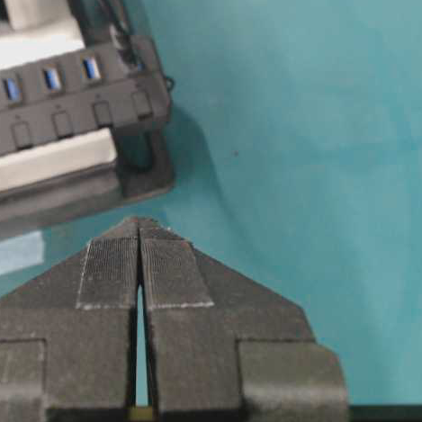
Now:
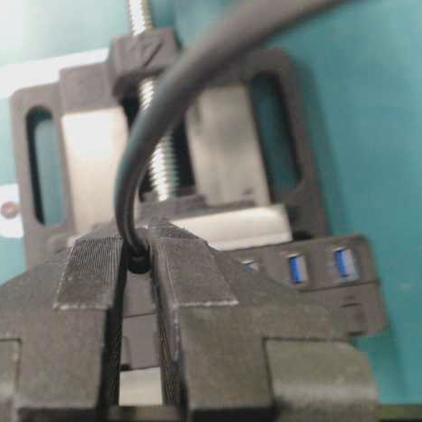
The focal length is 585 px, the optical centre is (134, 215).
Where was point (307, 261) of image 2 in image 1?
[98, 61]
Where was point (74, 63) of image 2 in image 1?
out of view
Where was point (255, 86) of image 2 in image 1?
out of view
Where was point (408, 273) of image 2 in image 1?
[213, 89]
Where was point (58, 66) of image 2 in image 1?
out of view
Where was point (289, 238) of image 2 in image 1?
[82, 44]
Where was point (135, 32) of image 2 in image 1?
out of view
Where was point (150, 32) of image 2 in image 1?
out of view
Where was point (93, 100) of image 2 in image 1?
out of view
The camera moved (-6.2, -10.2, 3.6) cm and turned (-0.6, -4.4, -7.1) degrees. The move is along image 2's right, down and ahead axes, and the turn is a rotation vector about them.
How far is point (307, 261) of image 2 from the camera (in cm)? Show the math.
In image 1: (98, 61)
Lens distortion: small
Corrected for the turn = (98, 61) rotated by (0.6, 4.4, 7.1) degrees = (163, 54)
Disparity in y = 54 − 261 = -207 px
Pixels from centre = 54 − 215 = -161 px
Depth = (focal length × move down − pixels from centre × move ahead) ÷ disparity = (585 × (-10.2) − (-161) × 3.6) ÷ (-207) = (-5967 − (-579.6)) ÷ (-207) = -5387.4 ÷ (-207) = 26.0 cm
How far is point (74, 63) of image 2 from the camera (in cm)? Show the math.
In image 1: out of view, so can't triangulate
Estimated depth ≈ 34.4 cm
